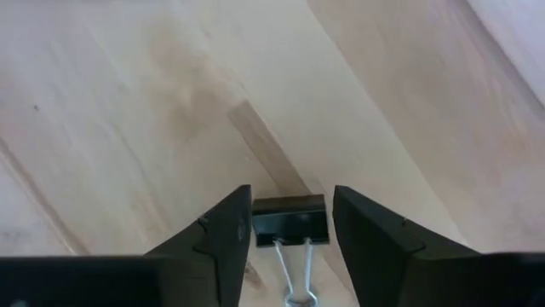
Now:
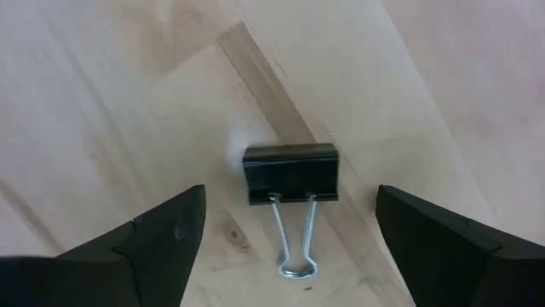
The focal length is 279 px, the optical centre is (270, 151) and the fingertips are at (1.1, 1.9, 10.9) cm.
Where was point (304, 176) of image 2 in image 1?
[300, 223]
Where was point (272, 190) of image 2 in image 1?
[276, 235]
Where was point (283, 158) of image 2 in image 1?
[283, 210]
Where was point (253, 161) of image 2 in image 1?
[260, 214]
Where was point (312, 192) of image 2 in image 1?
[308, 237]
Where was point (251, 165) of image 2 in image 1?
[258, 216]
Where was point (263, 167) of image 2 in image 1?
[268, 216]
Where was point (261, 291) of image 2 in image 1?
out of view
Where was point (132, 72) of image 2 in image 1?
[165, 143]
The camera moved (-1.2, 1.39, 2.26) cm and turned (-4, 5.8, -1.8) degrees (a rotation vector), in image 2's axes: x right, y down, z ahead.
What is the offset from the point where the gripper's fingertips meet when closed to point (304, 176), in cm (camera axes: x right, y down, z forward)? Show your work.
In image 1: (300, 223)
Lens distortion: small
With the camera's turn undone = (300, 223) rotated by (4, -5.8, 1.8) degrees = (269, 203)
Shift in x = 269 - 304 = -35 px
Pixels from centre = 269 - 270 = -1 px
Depth = (focal length * move right - pixels from centre * move ahead) / shift = (279 * (-1.2) - (-1) * 2.26) / (-35) = (-334.8 - (-2.26)) / (-35) = -332.54 / (-35) = 9.5 cm
Right of the camera = (x - centre x) * depth / focal length = (304 - 270) * 9.5 / 279 = 1.2 cm
Down from the camera = (y - centre y) * depth / focal length = (176 - 151) * 9.5 / 279 = 0.9 cm
From the fingertips = (right, down, depth) - fingertips = (1.2, 0.9, 9.5) - (1.1, 1.9, 10.9) = (0.1, -1.0, -1.4) cm
If I closed now, would that point be between the fingertips? maybe
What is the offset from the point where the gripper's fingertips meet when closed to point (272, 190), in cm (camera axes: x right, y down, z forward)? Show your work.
In image 1: (276, 235)
Lens distortion: small
With the camera's turn undone = (276, 235) rotated by (4, -5.8, 1.8) degrees = (246, 214)
Shift in x = 246 - 272 = -26 px
Pixels from centre = 246 - 270 = -24 px
Depth = (focal length * move right - pixels from centre * move ahead) / shift = (279 * (-1.2) - (-24) * 2.26) / (-26) = (-334.8 - (-54.24)) / (-26) = -280.56 / (-26) = 10.8 cm
Right of the camera = (x - centre x) * depth / focal length = (272 - 270) * 10.8 / 279 = 0.1 cm
Down from the camera = (y - centre y) * depth / focal length = (190 - 151) * 10.8 / 279 = 1.5 cm
From the fingertips = (right, down, depth) - fingertips = (0.1, 1.5, 10.8) - (1.1, 1.9, 10.9) = (-1.0, -0.4, -0.1) cm
If I closed now, would that point be between the fingertips? yes
